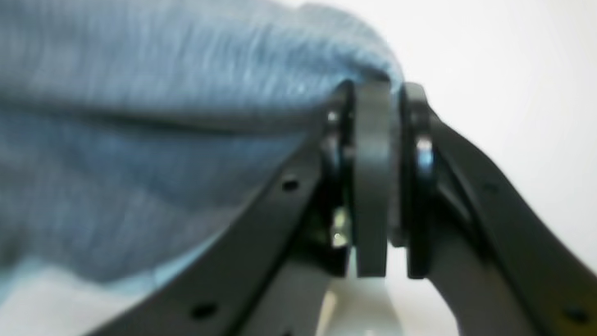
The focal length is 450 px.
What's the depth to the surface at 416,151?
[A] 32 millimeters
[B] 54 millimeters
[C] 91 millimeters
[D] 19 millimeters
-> C
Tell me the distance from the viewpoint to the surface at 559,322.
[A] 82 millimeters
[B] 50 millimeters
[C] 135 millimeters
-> B
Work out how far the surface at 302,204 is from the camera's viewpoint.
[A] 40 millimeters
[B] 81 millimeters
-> B
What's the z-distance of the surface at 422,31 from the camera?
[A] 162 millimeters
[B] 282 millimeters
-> B
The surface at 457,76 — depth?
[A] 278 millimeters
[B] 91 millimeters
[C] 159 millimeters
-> A
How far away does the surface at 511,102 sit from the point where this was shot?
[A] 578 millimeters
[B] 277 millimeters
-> B
